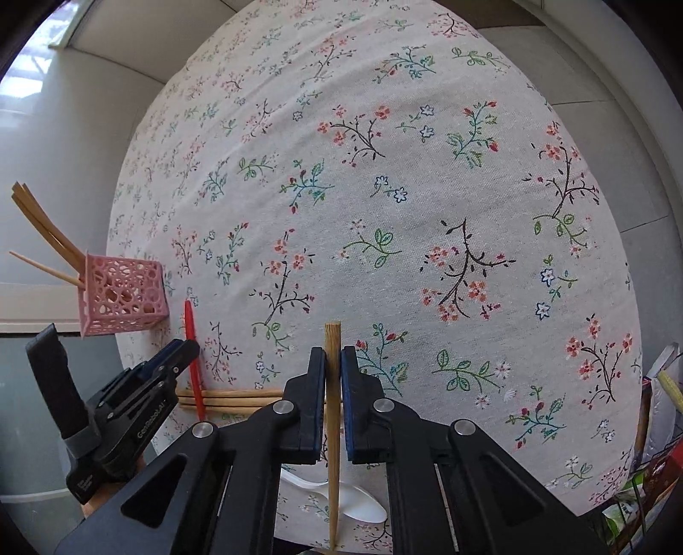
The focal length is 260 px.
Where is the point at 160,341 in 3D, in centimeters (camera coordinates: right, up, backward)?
(-21.4, -6.6, -26.8)

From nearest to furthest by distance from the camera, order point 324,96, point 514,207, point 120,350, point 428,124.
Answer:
point 514,207
point 428,124
point 324,96
point 120,350

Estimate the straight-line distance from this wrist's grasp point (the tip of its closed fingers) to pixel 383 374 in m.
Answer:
0.039

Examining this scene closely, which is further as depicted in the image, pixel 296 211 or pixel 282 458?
pixel 296 211

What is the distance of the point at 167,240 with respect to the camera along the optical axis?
0.855ft

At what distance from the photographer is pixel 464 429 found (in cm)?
6.6

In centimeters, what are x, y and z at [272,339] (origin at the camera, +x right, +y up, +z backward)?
(-4.5, -3.7, -18.7)

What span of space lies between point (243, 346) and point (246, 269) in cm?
6.2

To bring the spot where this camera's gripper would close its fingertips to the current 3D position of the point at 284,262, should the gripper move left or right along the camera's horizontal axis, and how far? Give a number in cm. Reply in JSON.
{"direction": "left", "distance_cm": 3.6}

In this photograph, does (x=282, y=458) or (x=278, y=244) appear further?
(x=278, y=244)

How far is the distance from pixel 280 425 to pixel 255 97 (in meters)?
0.285

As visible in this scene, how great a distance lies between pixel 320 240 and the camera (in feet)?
0.556

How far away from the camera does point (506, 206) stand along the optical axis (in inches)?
4.62

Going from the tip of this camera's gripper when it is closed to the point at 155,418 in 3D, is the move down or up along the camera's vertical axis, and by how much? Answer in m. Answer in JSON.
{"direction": "down", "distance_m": 0.053}

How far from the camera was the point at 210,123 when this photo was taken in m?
0.244

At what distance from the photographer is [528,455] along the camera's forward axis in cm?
10.4

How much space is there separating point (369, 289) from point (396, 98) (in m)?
0.135

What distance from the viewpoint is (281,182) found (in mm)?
185

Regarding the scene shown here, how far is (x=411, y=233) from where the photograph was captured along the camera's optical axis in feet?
0.470

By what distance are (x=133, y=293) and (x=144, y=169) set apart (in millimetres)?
265

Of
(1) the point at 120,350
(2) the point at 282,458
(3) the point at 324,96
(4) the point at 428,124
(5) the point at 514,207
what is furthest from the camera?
(1) the point at 120,350

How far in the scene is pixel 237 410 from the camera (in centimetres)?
20.0

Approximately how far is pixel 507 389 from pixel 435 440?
0.083 meters

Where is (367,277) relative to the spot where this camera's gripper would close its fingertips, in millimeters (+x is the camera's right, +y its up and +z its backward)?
(19, 43, -26)

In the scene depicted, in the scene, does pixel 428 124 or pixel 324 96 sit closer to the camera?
pixel 428 124

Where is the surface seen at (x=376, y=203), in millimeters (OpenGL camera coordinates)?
(26, 52, -153)

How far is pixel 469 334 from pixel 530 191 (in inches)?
3.53
